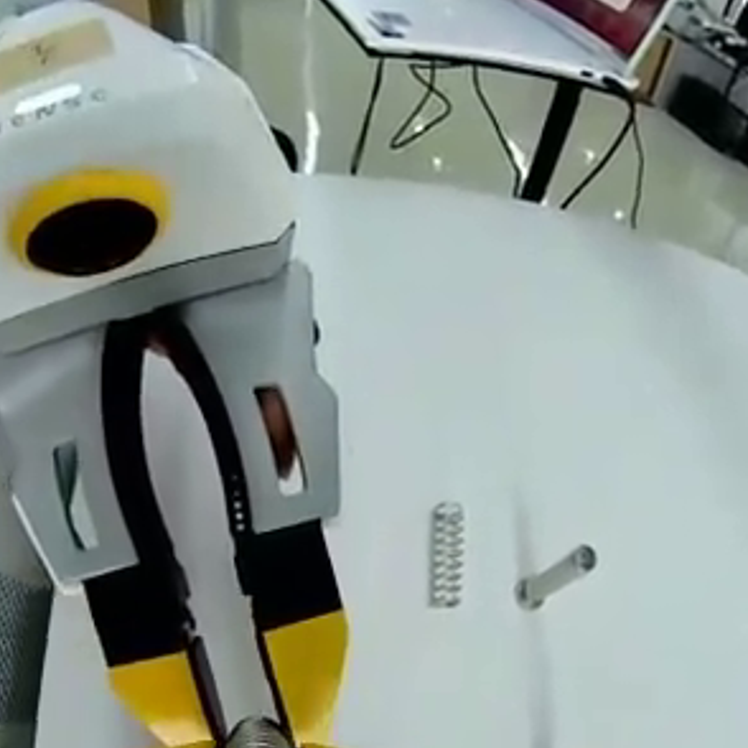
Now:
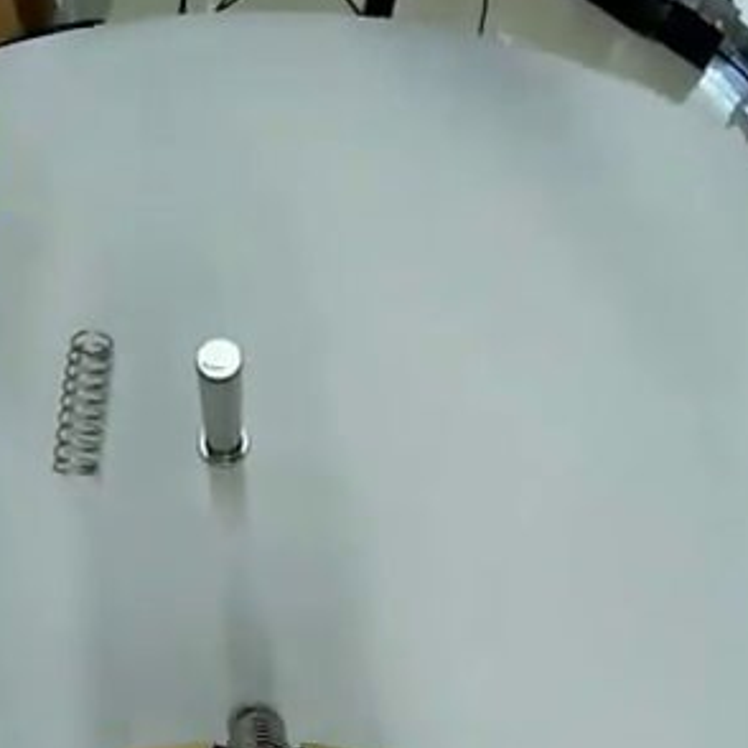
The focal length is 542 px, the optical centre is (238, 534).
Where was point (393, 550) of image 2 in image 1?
[601, 685]
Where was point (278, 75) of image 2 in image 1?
[507, 275]
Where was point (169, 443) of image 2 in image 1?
[481, 605]
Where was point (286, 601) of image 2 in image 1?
[546, 715]
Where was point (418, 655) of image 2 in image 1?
out of view
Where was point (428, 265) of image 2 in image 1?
[621, 481]
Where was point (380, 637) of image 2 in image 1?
[592, 738]
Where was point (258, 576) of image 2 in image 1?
[532, 698]
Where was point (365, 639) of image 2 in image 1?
[584, 740]
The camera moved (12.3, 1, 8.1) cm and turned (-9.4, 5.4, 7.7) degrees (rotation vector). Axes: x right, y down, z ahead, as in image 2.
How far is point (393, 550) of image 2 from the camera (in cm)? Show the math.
Match in image 1: (601, 685)
Lens distortion: too large to triangulate
Depth by eye ≈ 17.7 cm
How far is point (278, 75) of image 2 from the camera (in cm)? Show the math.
Match in image 1: (507, 275)
Lens distortion: too large to triangulate
Depth by eye ≈ 25.9 cm
